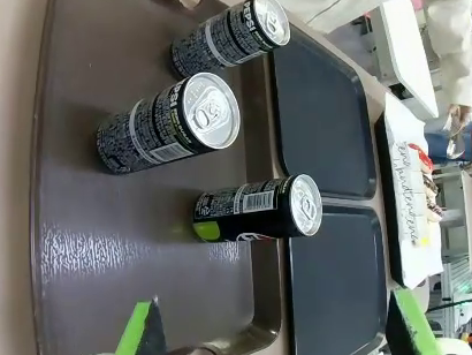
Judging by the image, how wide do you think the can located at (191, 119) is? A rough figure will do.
4 cm or so.
